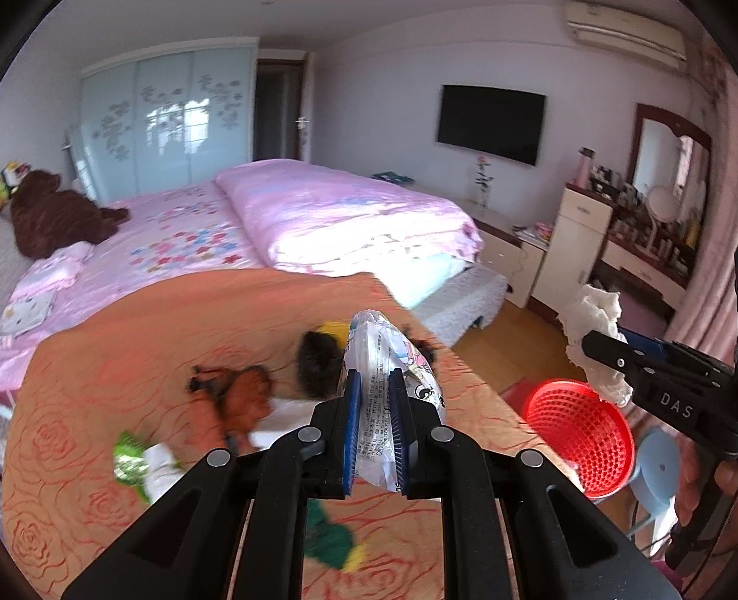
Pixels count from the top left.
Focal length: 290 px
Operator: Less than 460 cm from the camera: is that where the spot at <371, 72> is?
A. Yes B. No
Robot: A. Yes
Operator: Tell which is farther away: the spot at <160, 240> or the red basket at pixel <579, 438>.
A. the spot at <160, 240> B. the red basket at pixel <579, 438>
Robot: A. the spot at <160, 240>
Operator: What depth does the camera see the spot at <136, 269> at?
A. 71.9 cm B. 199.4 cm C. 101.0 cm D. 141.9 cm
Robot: A. 71.9 cm
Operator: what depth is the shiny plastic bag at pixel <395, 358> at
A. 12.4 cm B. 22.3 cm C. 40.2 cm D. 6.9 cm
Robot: A. 12.4 cm
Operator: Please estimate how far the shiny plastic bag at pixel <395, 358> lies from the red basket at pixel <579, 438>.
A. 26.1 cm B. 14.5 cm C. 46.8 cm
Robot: C. 46.8 cm
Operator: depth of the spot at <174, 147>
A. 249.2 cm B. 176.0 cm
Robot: A. 249.2 cm
